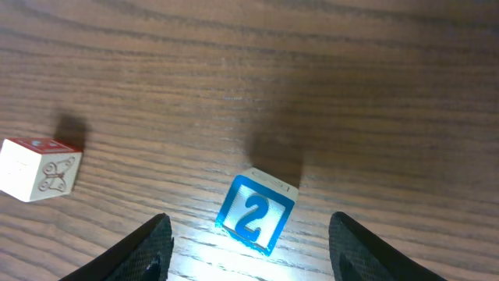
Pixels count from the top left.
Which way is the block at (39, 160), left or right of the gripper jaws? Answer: left
